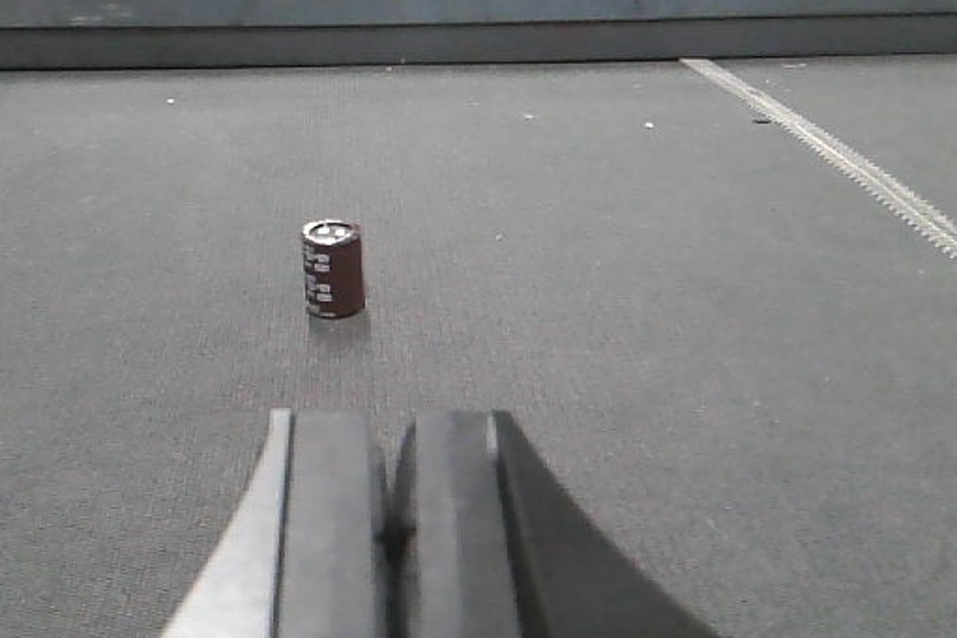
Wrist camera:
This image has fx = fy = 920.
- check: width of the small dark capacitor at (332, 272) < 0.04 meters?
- Yes.
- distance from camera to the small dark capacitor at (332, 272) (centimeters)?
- About 43.9 centimeters.
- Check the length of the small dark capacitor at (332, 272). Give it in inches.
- About 1.9 inches.
